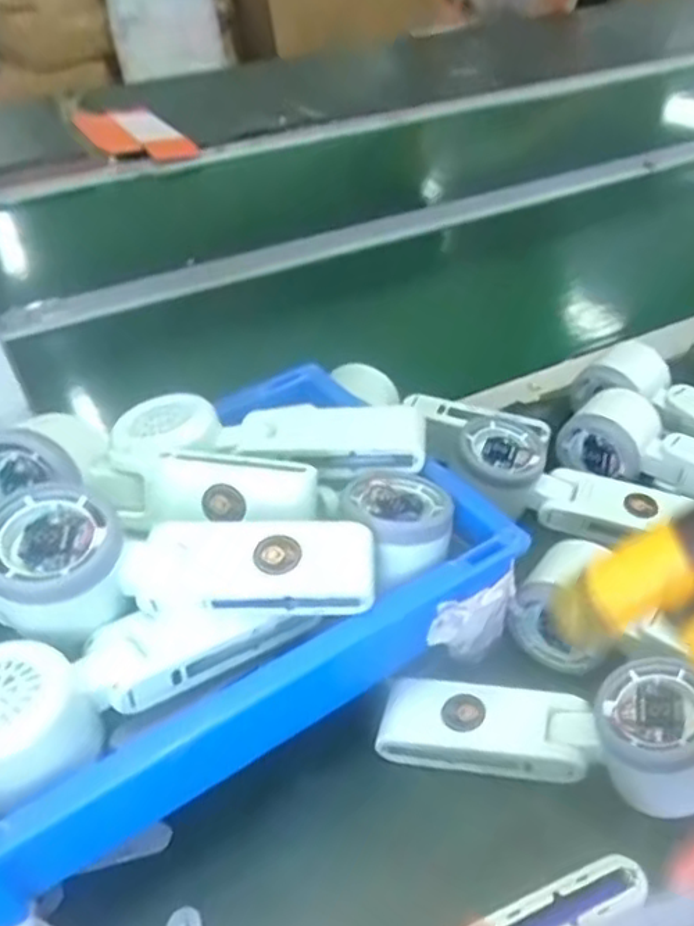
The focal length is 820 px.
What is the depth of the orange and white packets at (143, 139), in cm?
113.6
